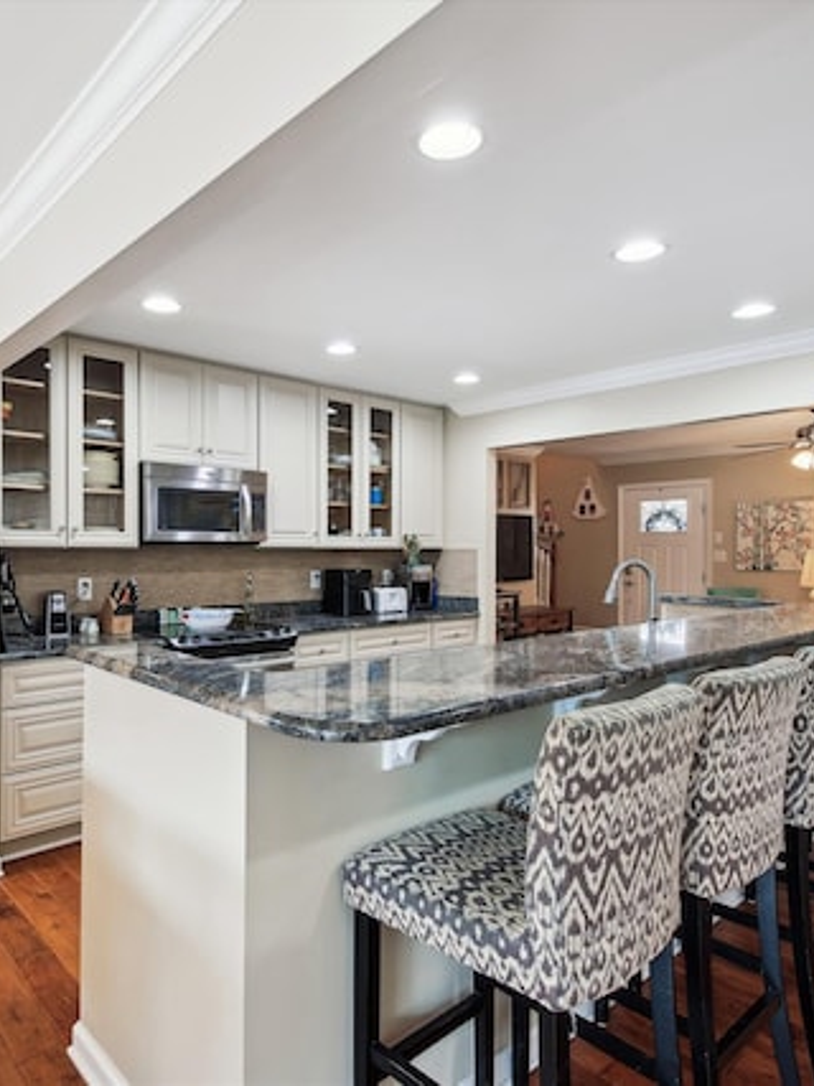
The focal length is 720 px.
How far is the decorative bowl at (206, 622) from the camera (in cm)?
393.6
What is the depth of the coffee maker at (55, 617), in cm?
353.1
